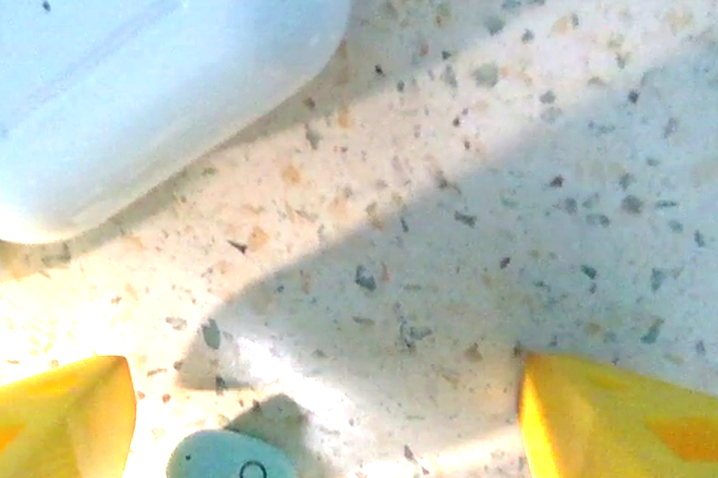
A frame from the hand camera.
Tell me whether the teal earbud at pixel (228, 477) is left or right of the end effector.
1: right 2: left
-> 2
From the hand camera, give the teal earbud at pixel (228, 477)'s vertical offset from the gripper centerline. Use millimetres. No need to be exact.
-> Down by 8mm
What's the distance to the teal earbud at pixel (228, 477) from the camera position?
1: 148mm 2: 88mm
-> 2
